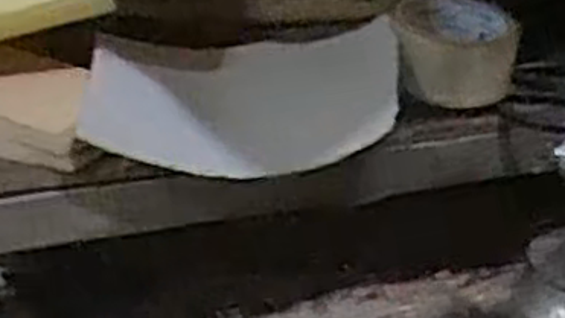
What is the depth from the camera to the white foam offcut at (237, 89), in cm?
71.1
